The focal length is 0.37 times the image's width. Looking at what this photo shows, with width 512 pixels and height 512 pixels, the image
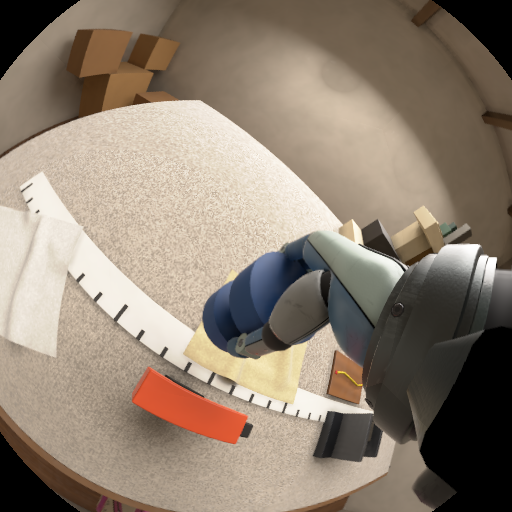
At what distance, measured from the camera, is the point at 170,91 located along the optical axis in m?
1.30

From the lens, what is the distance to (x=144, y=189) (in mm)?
305

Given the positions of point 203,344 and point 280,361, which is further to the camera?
point 280,361

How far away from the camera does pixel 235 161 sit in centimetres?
54.1

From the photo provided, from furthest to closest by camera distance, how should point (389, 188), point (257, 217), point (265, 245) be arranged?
1. point (389, 188)
2. point (257, 217)
3. point (265, 245)

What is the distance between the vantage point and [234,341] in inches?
4.63

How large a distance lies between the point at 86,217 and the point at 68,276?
104 mm

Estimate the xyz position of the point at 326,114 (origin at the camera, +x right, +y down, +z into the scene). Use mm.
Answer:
(568, -1140, 1131)

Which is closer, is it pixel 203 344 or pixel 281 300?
pixel 281 300

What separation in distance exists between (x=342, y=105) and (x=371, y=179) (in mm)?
686

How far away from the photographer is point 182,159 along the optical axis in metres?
0.41

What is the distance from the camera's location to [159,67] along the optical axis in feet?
3.29

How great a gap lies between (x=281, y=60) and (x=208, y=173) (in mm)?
1486

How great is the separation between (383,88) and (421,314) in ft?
5.86

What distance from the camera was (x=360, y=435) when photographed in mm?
218

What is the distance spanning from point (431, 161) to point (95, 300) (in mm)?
2089

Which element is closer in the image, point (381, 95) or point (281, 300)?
point (281, 300)

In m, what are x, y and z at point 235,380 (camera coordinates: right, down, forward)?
(-0.030, 0.184, 0.234)

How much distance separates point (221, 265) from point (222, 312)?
0.644 feet

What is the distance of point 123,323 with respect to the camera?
193 mm

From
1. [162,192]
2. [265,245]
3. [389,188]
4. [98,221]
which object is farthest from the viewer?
[389,188]

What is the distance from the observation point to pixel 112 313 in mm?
189

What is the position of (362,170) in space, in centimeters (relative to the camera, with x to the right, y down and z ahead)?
(92.2, -74.0, 132.1)
